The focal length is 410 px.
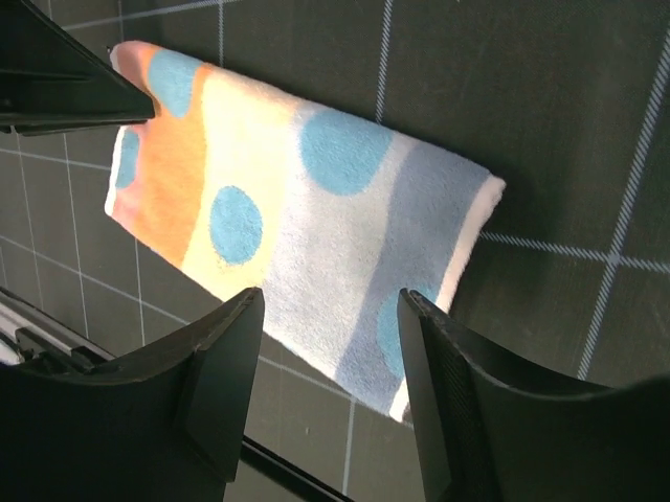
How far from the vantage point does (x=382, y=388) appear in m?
0.194

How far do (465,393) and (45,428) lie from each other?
0.065 meters

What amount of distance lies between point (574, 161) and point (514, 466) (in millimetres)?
128

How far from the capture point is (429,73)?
0.175 metres

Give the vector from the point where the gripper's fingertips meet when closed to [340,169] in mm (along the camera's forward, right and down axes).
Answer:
(36, 5, -54)

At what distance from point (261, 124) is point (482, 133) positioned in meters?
0.105

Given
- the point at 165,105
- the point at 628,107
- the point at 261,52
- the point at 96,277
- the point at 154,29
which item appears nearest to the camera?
the point at 628,107

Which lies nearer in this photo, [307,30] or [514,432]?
[514,432]

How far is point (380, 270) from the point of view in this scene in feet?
0.612

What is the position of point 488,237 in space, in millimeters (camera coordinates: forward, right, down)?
(175, 65, -5)

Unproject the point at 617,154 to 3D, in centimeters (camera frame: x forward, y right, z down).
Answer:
(14.4, 9.9, -3.4)

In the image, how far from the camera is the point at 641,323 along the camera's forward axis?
14.9 cm

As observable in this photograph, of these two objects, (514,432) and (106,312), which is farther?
(106,312)

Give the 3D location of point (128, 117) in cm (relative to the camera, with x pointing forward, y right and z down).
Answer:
(24.5, -12.6, -8.0)

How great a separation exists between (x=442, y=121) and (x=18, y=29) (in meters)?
0.222

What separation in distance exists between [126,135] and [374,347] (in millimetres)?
217

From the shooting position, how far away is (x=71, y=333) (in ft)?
1.432

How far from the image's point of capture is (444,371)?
3.61 inches

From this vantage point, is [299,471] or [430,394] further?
[299,471]

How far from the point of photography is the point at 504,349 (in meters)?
0.092

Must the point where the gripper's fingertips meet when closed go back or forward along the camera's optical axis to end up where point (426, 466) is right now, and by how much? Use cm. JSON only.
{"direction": "back", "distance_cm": 4.0}

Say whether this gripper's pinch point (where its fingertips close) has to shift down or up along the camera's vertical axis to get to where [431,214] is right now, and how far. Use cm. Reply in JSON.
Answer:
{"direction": "up", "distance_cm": 3.2}

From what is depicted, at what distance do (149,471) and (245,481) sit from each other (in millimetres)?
280

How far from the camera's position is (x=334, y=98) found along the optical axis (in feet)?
0.667

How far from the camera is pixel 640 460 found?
3.8cm

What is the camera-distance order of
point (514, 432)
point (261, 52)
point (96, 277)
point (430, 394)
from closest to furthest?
1. point (514, 432)
2. point (430, 394)
3. point (261, 52)
4. point (96, 277)

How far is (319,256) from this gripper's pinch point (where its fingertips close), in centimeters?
5.7
